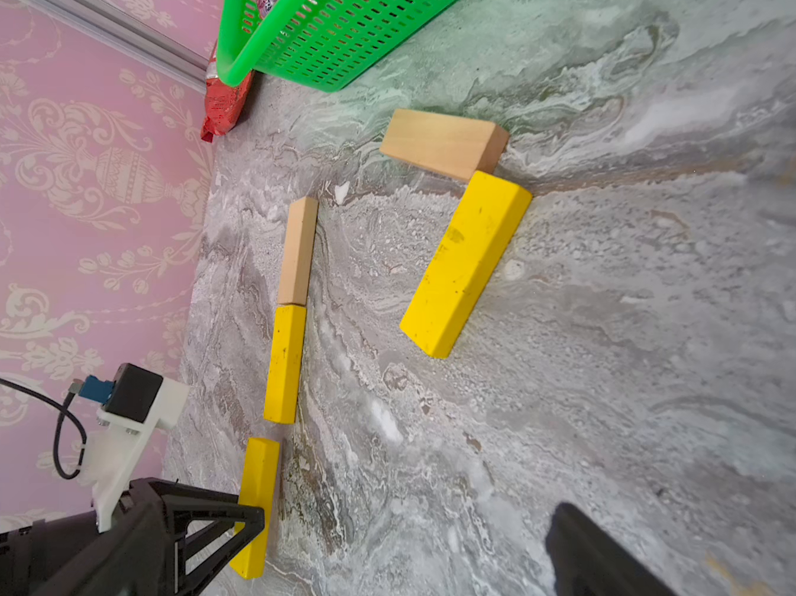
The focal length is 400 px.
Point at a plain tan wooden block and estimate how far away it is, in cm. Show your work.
Position in the image: (299, 251)
Edges: (291, 305), (305, 197)
Size in the image = √((305 − 291)² + (305 − 197)²) = 109 px
Actual size ≈ 9.0 cm
Depth = focal length × actual size ÷ size in the image = 400 × 9.0 ÷ 109 = 33.0 cm
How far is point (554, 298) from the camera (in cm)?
17.9
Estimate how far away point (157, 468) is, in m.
0.633
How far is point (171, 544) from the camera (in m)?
0.243
